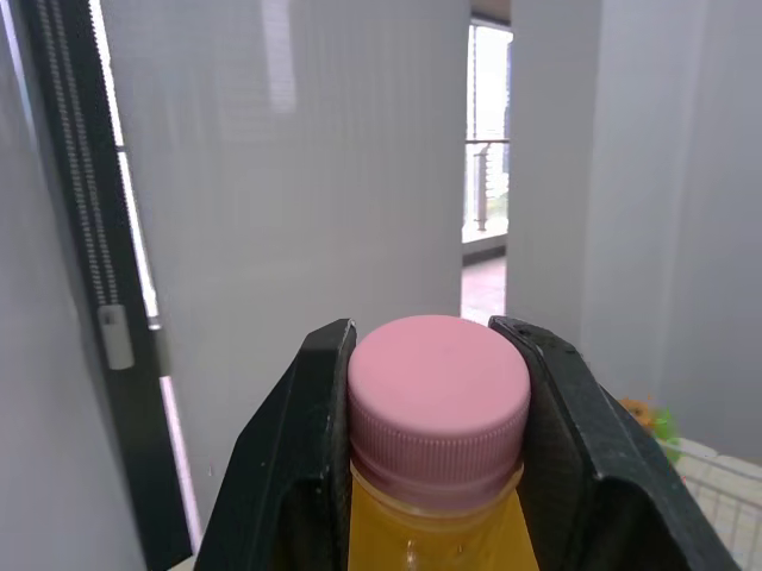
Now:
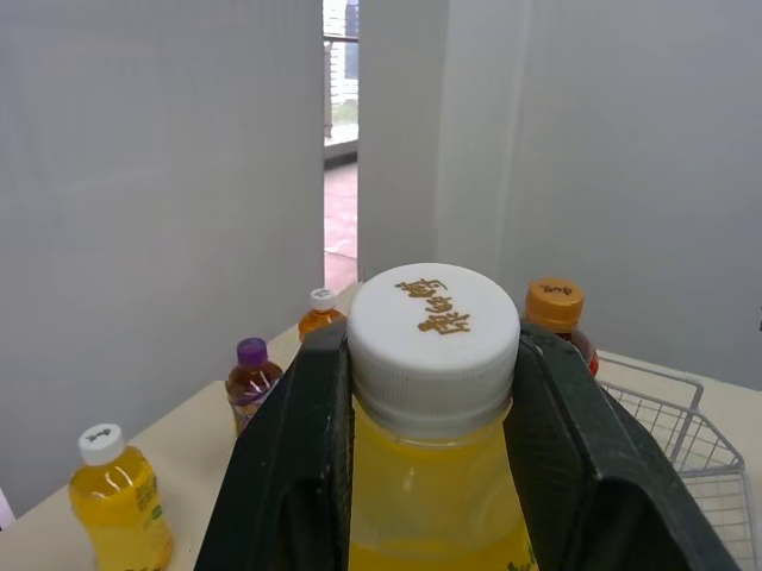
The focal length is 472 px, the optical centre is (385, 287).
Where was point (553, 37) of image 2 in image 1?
[708, 134]
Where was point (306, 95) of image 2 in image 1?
[459, 203]
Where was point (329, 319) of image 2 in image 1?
hidden
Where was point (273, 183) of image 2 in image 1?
[427, 278]
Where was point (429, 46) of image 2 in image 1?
[573, 155]
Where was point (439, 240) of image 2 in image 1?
[587, 334]
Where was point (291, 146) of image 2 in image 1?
[444, 246]
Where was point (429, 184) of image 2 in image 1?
[575, 279]
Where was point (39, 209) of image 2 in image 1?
[252, 300]
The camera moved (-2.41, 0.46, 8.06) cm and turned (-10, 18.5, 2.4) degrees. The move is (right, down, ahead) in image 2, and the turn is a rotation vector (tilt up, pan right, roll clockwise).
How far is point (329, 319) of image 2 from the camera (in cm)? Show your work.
In image 1: hidden, so can't triangulate
Estimated depth ≈ 56.7 cm
